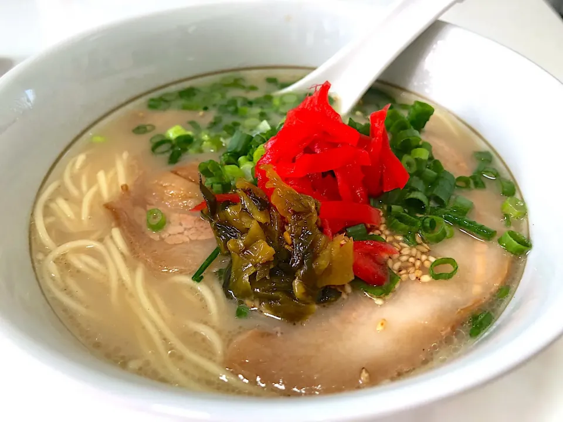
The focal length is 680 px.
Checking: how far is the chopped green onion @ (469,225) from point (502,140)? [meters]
0.047 meters

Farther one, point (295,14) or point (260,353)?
Point (295,14)

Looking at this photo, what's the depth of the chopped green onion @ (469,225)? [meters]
0.232 meters

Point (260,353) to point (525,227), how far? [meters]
0.102 meters

